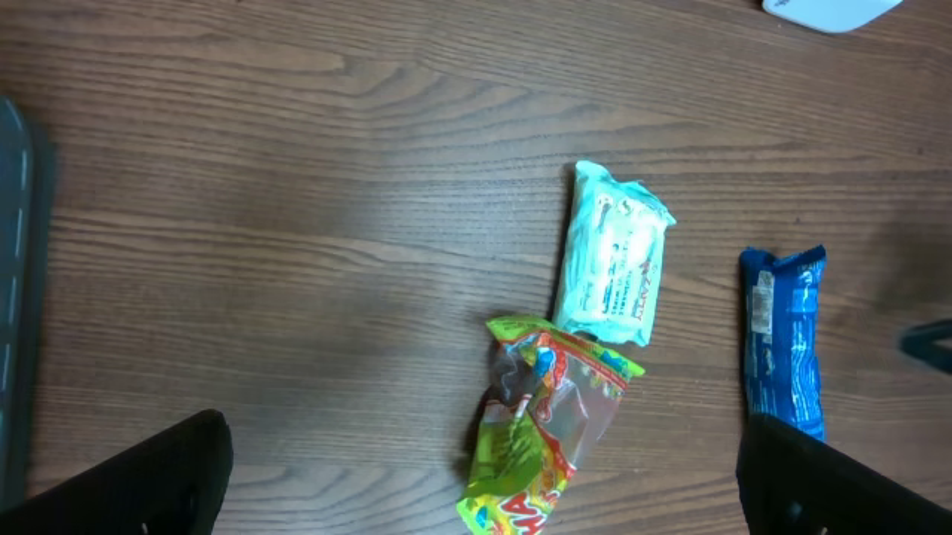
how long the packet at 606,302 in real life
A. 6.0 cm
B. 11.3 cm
B. 11.3 cm
